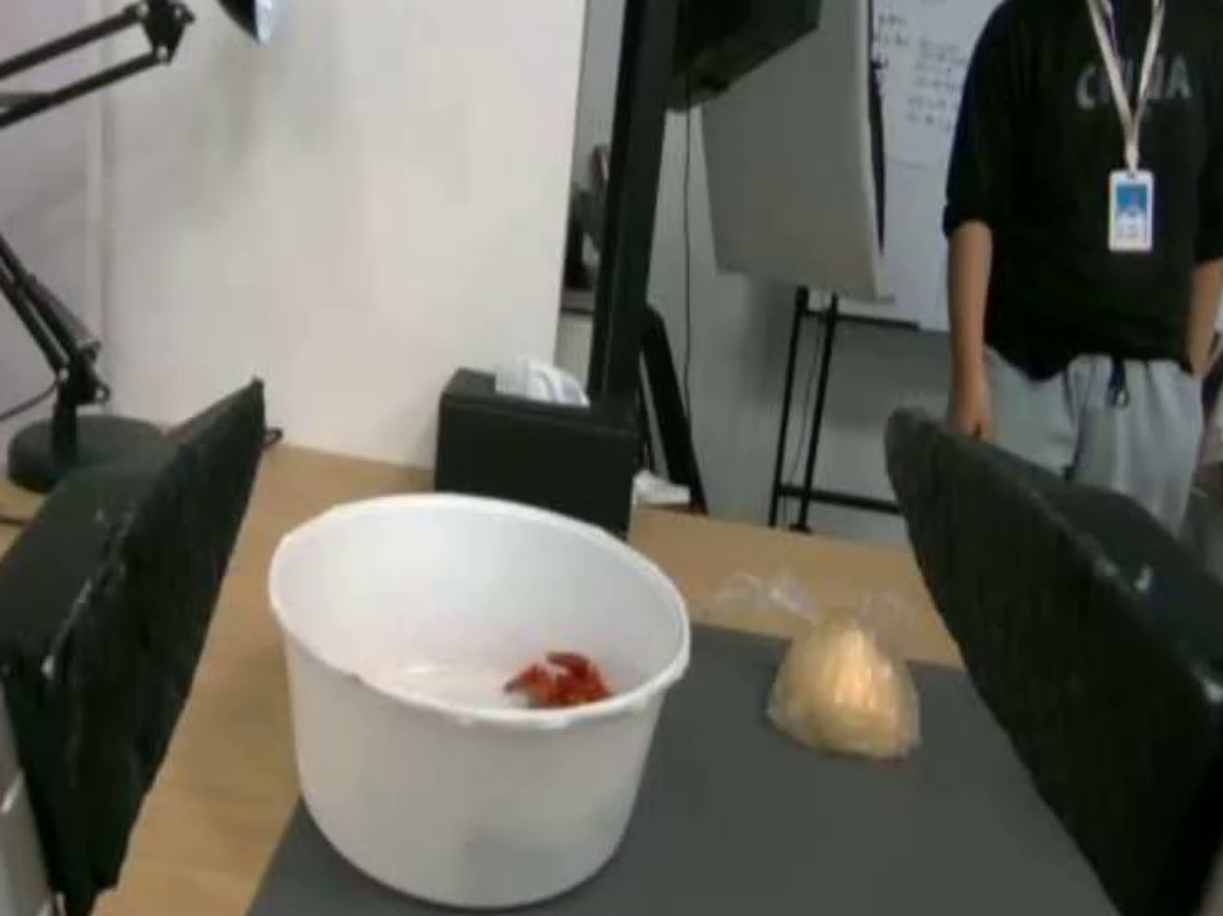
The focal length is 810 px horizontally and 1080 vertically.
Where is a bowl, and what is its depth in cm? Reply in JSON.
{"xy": [463, 797], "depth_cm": 36.9}
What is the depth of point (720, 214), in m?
2.061
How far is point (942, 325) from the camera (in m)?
2.680
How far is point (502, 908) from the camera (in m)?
0.395
